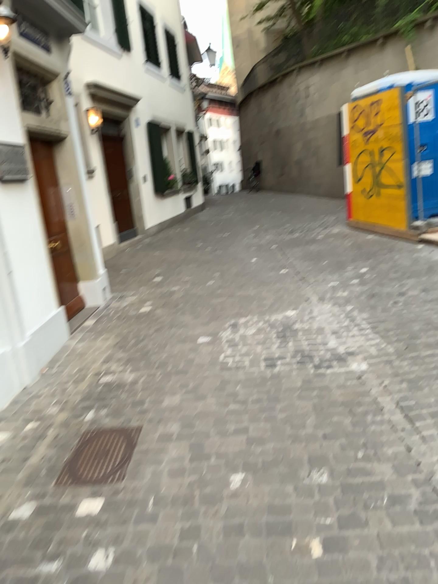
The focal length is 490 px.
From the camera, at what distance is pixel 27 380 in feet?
12.0

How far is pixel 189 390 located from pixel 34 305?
155 centimetres

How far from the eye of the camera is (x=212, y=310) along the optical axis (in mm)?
4969

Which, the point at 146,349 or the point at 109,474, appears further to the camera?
the point at 146,349

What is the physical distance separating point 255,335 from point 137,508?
86.7 inches

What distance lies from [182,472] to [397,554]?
1.05 metres

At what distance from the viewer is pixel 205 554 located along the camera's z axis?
1904 mm

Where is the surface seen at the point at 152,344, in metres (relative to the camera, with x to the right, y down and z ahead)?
(-0.58, 0.47, 4.19)

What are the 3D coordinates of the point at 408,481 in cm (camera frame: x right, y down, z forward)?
(86, 87, 222)

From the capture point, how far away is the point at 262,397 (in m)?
3.11

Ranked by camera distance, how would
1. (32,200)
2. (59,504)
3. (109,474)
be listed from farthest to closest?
(32,200) → (109,474) → (59,504)

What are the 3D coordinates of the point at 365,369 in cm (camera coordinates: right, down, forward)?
(100, 55, 337)

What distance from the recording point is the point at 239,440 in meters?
2.65

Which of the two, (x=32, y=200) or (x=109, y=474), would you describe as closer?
(x=109, y=474)

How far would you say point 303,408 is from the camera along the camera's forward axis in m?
2.92

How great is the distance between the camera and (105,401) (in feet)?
10.7

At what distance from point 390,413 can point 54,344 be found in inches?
111

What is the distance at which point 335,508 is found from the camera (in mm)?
2080

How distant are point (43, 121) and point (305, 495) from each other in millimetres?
4114

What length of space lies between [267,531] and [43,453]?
54.7 inches

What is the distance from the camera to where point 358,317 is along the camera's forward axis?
4.43 m

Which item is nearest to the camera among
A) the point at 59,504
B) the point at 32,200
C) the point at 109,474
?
the point at 59,504
